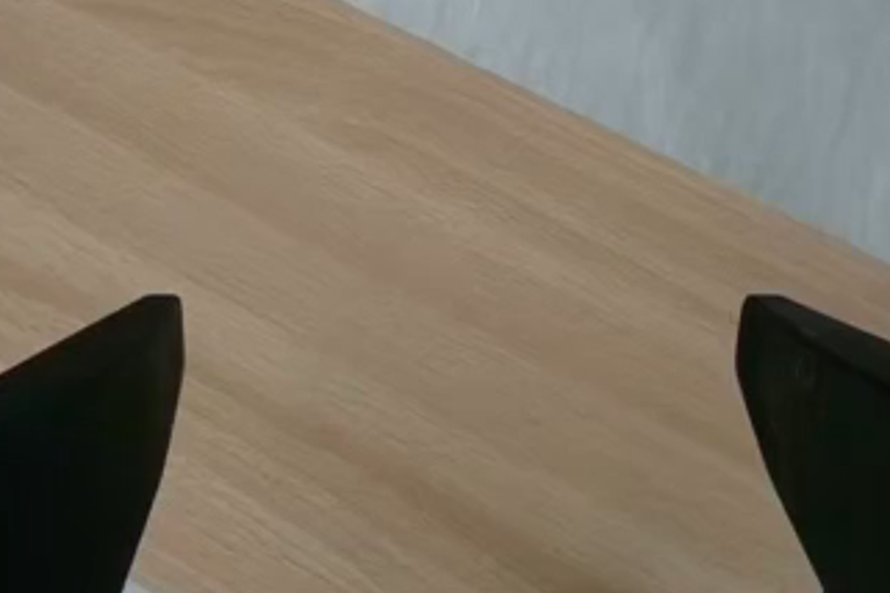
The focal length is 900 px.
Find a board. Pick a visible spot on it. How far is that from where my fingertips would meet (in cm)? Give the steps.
Where the fingertips would meet: at (454, 331), depth ≈ 11.0 cm
Board: at (306, 195), depth ≈ 29.7 cm
Forward = object depth - fingertip depth = 29.7 - 11.0 = 18.7 cm
Right of the fingertips ≈ -3.2 cm
Down from the fingertips ≈ -1.2 cm
Total distance = √(forward² + right² + down²) = √(18.7² + (-3.2)² + (-1.2)²) = 19.0 cm
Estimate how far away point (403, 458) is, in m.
0.274
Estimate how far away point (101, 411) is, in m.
0.081
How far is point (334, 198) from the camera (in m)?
0.297
